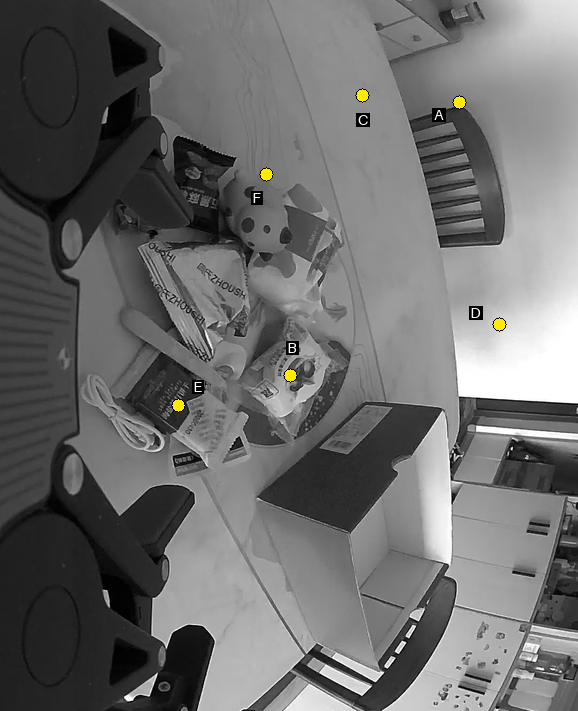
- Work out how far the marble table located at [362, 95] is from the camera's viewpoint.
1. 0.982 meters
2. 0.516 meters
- 2
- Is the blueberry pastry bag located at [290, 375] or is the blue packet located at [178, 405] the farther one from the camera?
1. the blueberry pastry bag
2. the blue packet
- 1
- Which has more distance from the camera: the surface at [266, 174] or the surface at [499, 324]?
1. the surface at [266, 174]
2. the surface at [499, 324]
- 2
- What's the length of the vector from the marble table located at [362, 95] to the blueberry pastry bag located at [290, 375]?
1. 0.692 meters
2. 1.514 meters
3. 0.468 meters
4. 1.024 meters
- 3
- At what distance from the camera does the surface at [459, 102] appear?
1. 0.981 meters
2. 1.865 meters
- 1
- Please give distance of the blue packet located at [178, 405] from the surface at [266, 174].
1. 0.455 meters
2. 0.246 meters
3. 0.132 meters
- 2
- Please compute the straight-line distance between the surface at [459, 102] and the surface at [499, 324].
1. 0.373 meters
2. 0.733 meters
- 2
